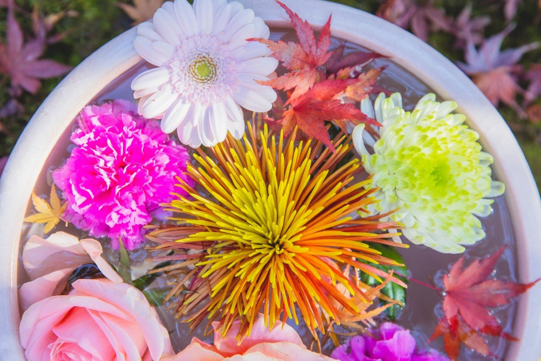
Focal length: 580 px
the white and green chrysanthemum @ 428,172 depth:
0.256m
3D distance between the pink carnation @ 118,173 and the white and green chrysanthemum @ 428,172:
0.138m
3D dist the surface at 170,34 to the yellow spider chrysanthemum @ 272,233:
0.099m
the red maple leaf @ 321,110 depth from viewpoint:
0.258m
